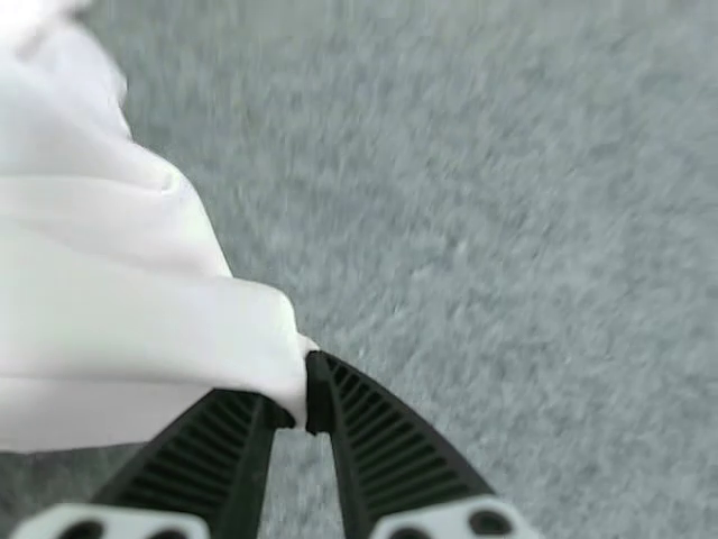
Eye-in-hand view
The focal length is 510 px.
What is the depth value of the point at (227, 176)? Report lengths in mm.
221 mm.

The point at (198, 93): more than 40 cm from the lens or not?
No.

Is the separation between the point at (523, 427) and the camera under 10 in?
Yes.

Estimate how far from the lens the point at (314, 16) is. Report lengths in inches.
9.9 in.

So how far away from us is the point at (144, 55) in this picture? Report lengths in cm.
24.0 cm.

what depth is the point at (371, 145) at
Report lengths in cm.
23.0 cm.

